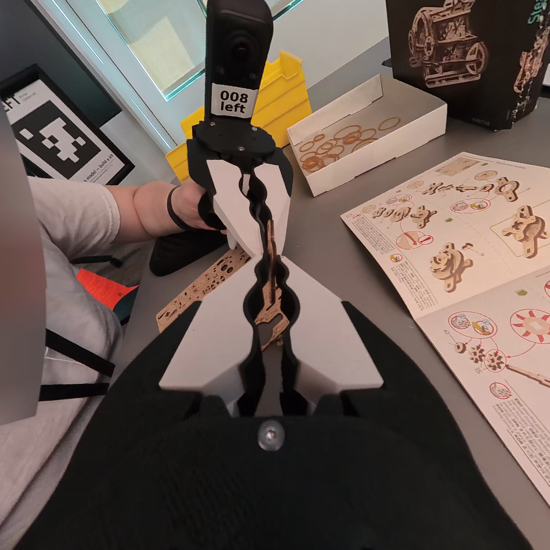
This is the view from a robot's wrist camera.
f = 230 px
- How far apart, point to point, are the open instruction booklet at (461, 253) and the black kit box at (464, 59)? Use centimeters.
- 21.7 cm
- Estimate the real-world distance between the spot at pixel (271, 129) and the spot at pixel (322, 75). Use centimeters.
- 258.2 cm
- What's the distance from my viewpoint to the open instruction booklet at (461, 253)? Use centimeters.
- 17.3 cm
